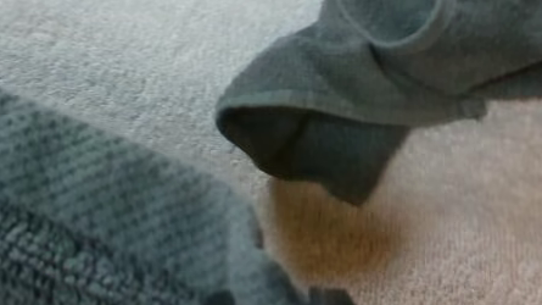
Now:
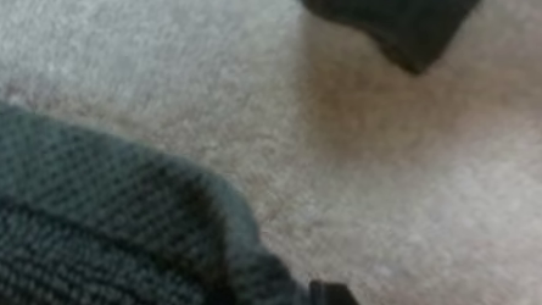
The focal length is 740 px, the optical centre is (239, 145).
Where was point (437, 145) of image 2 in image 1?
[386, 255]
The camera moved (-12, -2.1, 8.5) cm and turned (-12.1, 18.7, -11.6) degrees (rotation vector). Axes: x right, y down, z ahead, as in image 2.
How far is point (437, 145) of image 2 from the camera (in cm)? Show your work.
Same point in image 1: (386, 255)
Lens distortion: small
Corrected for the turn = (386, 255) rotated by (12.1, -18.7, 11.6) degrees = (134, 100)
Shift in x = 134 − 437 = -303 px
Pixels from centre = 134 − 239 = -105 px
Depth = (focal length × move right − pixels from centre × move ahead) / shift = (740 × (-12) − (-105) × 8.5) / (-303) = (-8880 − (-892.5)) / (-303) = -7987.5 / (-303) = 26.4 cm
